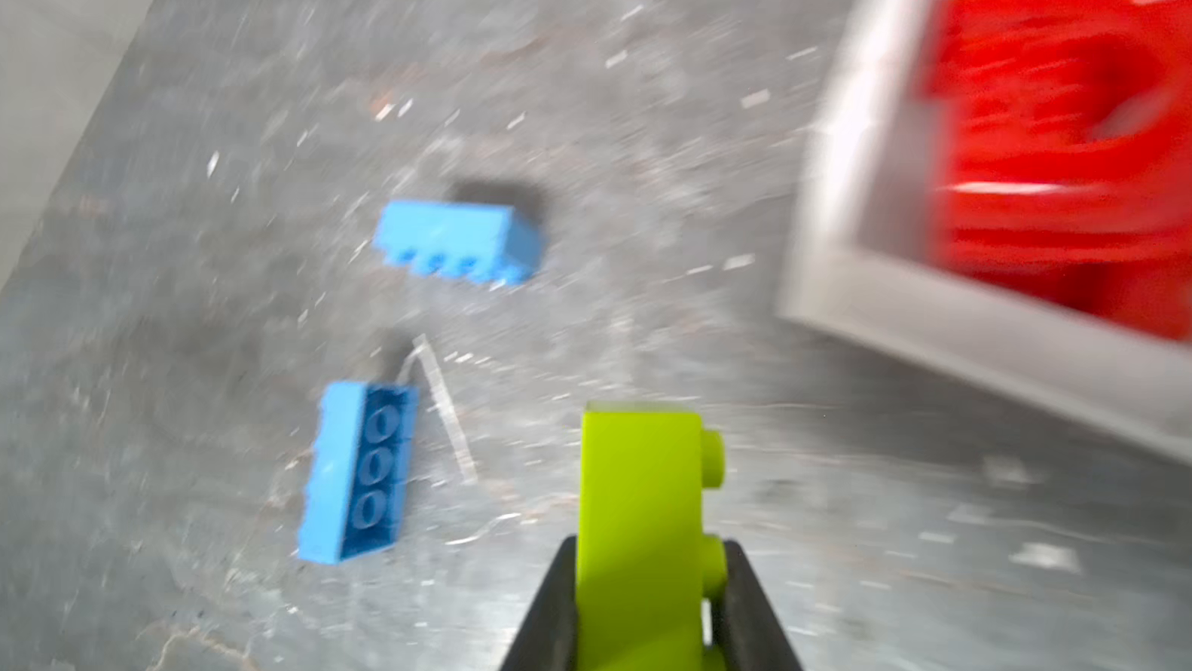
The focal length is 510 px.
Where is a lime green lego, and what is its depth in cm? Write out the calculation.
Location: (649, 563)
Edges: (577, 565), (725, 569)
Span in the image = √((725 − 577)² + (569 − 565)²) = 148 px
Real span ≈ 2.2 cm
Distance from the camera = focal length × real span ÷ span in the image = 510 × 2.2 ÷ 148 = 7.6 cm
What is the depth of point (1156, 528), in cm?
15.3
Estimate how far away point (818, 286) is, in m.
0.156
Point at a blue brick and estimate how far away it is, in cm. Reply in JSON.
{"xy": [368, 412], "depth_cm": 21.0}
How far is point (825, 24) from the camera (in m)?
0.221
